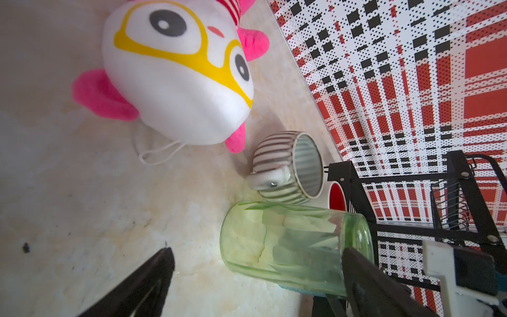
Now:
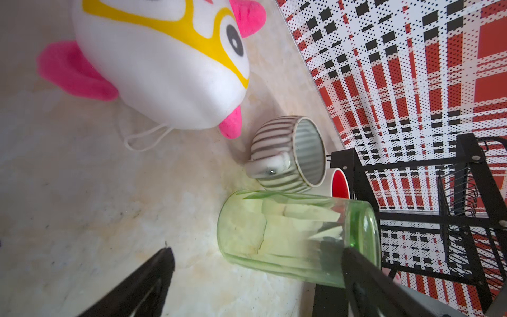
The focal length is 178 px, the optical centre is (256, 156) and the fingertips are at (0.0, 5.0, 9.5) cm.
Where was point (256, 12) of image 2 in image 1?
[260, 40]
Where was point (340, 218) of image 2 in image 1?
[336, 229]
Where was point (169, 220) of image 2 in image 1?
[177, 229]
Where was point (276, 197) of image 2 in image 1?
[276, 209]
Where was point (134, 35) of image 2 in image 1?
[157, 66]
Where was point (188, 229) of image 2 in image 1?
[193, 237]
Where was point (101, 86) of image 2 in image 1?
[124, 108]
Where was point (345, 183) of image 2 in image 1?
[342, 195]
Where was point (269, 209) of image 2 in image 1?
[269, 219]
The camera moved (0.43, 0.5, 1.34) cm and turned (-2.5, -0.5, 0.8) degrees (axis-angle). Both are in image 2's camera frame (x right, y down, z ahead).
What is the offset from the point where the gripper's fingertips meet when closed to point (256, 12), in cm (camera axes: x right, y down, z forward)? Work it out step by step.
Same point in image 1: (260, 40)
Lens distortion: small
Without the rotation = (260, 40) rotated by (2.5, 0.5, -0.8) degrees = (260, 29)
Shift in y = 29 − 12 = 17 px
Pixels from centre = 29 − 156 = -127 px
Depth = (focal length × move down − pixels from centre × move ahead) ÷ shift = (178 × 0.5 − (-127) × 1.34) ÷ 17 = (89 − (-170.18)) ÷ 17 = 259.18 ÷ 17 = 15.2 cm
Right of the camera ≈ 0.0 cm
Down from the camera ≈ -11.6 cm
From the fingertips = (right, down, depth) − fingertips = (0.0, -11.6, 15.2) − (0.0, 5.0, 9.5) = (0.0, -16.6, 5.7) cm
Between the fingers? no
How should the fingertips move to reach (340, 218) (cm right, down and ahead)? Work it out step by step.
Same point in image 1: (336, 229)
Lens distortion: small
Without the rotation = (336, 229) rotated by (2.5, 0.5, -0.8) degrees = (337, 219)
Shift in x = 337 − 340 = -3 px, too small to triangulate
Depth by eye ≈ 12.9 cm
Right of the camera ≈ 6.1 cm
Down from the camera ≈ 4.2 cm
From the fingertips = (right, down, depth) − fingertips = (6.1, 4.2, 12.9) − (0.0, 5.0, 9.5) = (6.1, -0.8, 3.4) cm
Between the fingers? no
